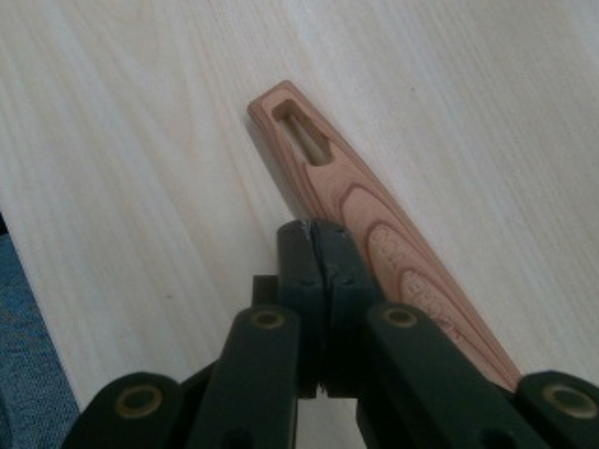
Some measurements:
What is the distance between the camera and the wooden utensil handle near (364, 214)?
0.11 m
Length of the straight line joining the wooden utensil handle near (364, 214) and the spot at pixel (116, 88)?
0.09 m
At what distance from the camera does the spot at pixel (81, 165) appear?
0.13 m
